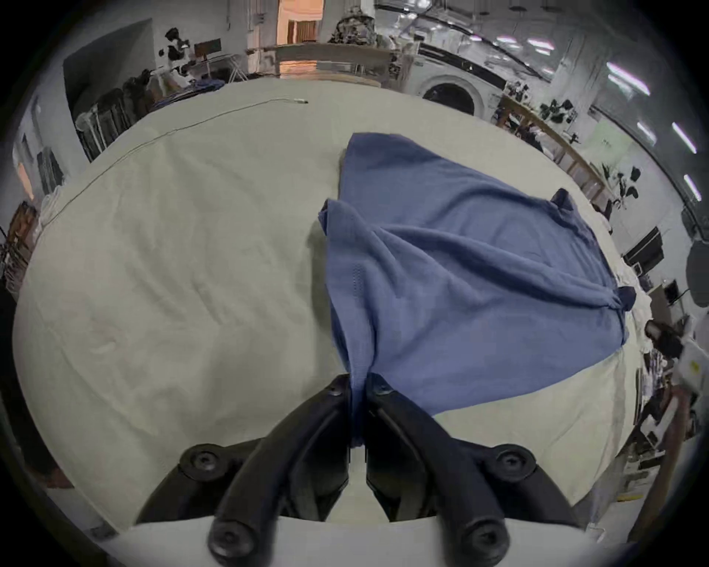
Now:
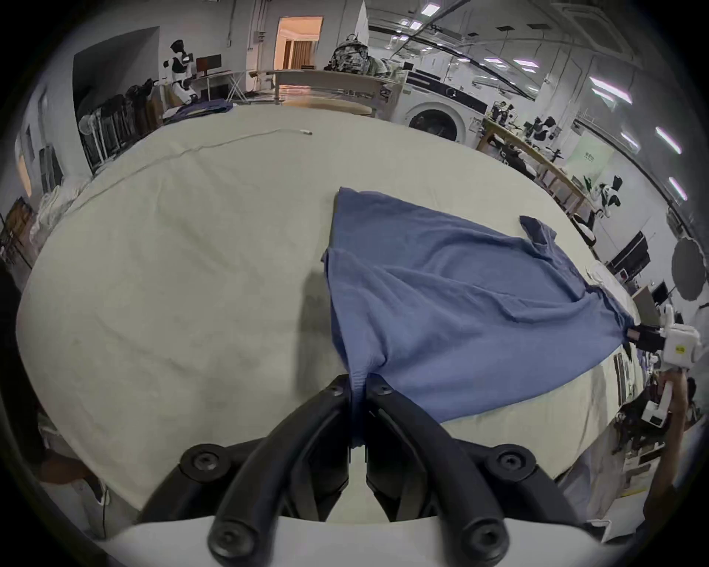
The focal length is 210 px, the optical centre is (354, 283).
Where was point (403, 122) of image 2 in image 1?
[416, 94]
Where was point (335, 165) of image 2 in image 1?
[335, 133]
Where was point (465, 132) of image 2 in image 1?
[482, 108]
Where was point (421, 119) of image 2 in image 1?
[435, 94]
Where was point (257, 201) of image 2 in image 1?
[226, 183]
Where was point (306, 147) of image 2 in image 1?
[299, 114]
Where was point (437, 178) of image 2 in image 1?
[462, 151]
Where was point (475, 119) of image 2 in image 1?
[494, 95]
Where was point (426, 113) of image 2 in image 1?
[440, 88]
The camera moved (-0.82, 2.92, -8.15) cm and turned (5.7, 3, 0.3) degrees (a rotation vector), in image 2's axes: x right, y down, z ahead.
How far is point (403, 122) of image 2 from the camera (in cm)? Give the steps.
Match in image 1: (416, 94)
Lens distortion: too large to triangulate
Estimated depth ≈ 110.0 cm
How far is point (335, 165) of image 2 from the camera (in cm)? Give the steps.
Match in image 1: (335, 133)
Lens distortion: too large to triangulate
Estimated depth ≈ 35.9 cm
